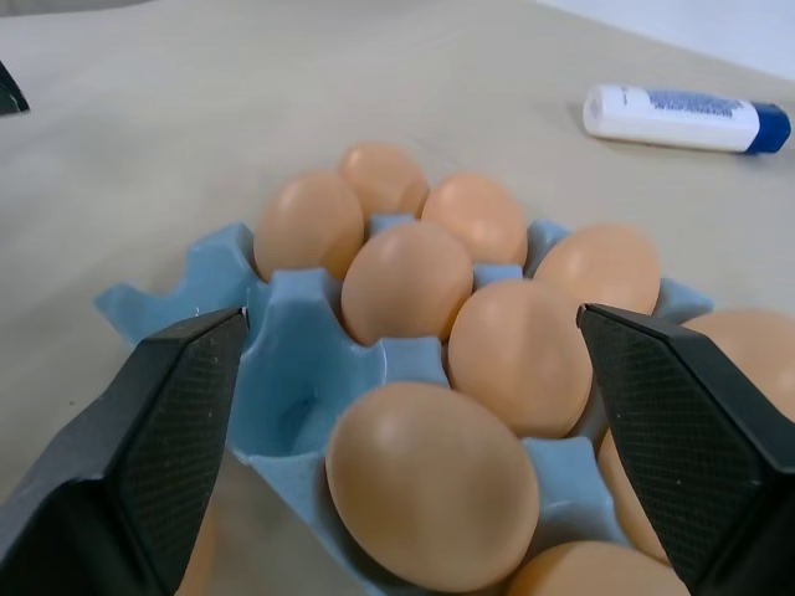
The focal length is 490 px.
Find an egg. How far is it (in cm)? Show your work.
Location: (435, 484)
Opposite edges: (352, 406), (515, 568)
Apparent size = √((515 − 352)² + (568 − 406)²) = 230 px
Real size ≈ 5.1 cm
Depth = focal length × real size ÷ apparent size = 490 × 5.1 ÷ 230 = 10.9 cm
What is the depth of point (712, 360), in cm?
7.0
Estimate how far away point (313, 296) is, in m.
0.158
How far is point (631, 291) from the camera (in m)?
0.164
